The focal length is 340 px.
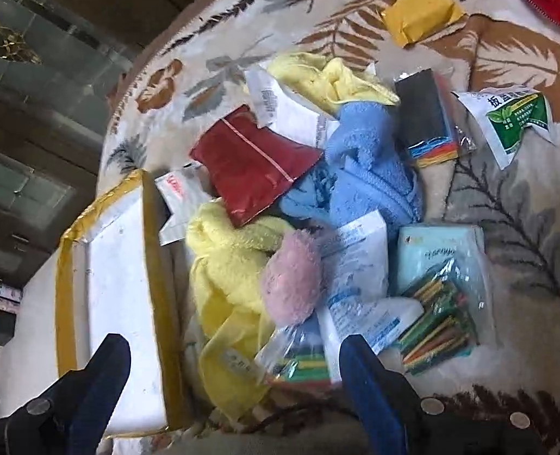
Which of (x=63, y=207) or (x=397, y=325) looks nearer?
(x=397, y=325)

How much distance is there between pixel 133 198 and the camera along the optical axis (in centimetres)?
39.0

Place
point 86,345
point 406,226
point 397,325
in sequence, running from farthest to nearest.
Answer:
point 86,345 → point 406,226 → point 397,325

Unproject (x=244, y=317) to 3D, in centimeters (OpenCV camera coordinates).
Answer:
(-2.4, 6.2, 22.6)

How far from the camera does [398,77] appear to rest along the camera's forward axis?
25.3cm

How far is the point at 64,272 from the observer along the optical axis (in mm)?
389

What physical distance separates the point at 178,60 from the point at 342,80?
0.360m

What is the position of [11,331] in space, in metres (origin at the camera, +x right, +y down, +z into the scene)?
(-2.088, 0.799, 1.910)

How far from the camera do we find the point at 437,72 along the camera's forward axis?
0.228 meters

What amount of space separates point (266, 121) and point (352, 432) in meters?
0.239

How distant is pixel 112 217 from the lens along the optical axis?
1.335ft

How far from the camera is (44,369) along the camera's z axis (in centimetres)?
137.5

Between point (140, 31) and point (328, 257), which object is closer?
point (328, 257)

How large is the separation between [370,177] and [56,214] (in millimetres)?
1946

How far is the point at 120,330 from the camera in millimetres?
331

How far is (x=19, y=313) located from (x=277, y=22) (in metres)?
2.621

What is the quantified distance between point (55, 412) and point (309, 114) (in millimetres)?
221

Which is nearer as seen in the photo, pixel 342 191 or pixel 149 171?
pixel 342 191

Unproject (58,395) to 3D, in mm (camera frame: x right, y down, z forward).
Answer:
(-57, 44, 66)

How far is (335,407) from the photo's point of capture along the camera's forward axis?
0.191 meters

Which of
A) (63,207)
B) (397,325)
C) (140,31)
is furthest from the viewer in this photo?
(63,207)

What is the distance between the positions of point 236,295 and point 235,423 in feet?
0.316

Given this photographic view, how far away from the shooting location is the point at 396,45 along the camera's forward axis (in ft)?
0.865
